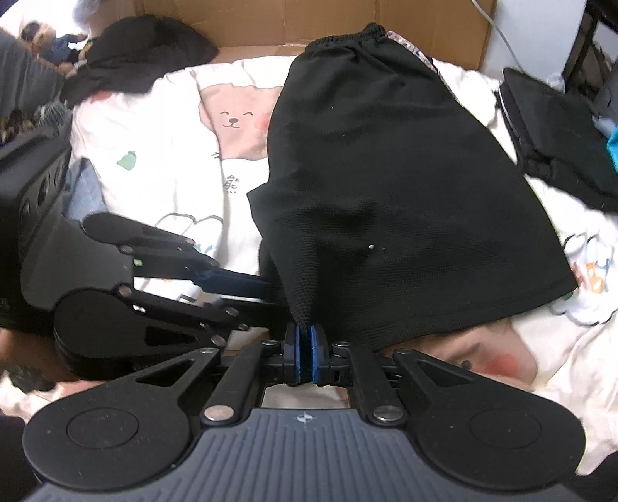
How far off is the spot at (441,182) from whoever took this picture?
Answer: 29.0 cm
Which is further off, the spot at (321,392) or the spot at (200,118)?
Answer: The spot at (200,118)
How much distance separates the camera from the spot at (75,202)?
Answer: 33.6 cm
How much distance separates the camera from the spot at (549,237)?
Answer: 24.0 cm
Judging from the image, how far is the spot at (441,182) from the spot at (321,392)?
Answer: 25.2 cm
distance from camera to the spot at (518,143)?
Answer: 31.7 cm
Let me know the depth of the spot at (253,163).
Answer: 34.1 cm
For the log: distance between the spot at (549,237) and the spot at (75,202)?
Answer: 65.3 cm
